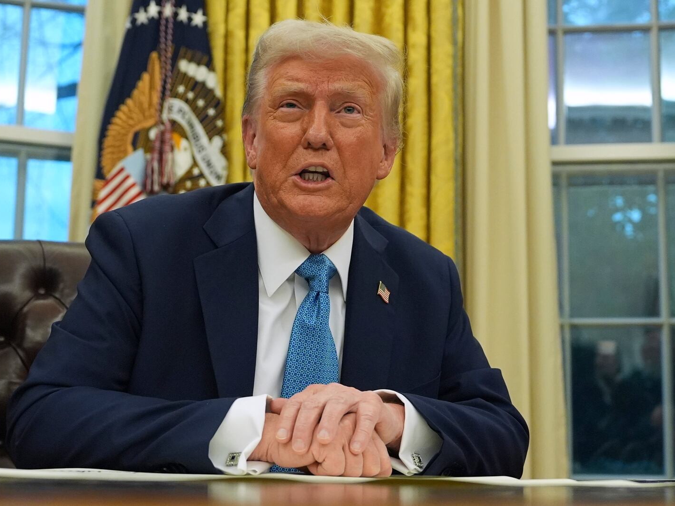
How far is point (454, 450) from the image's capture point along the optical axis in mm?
1420

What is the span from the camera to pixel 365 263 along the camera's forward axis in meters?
1.80

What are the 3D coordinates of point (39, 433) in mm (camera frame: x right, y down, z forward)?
(-469, 284, 1384)

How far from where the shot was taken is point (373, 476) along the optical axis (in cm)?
126

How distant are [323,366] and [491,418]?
319 mm

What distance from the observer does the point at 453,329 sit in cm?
185

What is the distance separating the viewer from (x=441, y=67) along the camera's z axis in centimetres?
348

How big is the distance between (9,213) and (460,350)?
2.40 meters

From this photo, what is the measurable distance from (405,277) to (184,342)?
1.68ft

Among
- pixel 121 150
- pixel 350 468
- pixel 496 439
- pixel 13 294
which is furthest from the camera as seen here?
pixel 121 150

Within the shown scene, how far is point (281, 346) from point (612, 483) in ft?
2.43

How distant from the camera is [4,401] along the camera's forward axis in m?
1.90

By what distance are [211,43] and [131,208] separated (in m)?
1.91

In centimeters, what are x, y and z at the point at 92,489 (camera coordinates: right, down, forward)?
(-23, 22, 82)

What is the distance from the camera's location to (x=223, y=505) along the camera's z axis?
0.67 m

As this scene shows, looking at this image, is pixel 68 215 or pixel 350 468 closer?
pixel 350 468

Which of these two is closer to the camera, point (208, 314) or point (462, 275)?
point (208, 314)

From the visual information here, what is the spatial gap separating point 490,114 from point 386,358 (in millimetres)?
2043

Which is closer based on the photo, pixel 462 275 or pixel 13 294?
pixel 13 294

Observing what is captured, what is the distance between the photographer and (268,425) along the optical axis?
1290 millimetres

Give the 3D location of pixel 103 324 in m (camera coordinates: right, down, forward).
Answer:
(-0.41, 0.12, 1.52)

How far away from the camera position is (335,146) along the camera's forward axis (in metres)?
1.71

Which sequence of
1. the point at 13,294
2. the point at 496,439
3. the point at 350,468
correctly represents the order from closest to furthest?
the point at 350,468 → the point at 496,439 → the point at 13,294
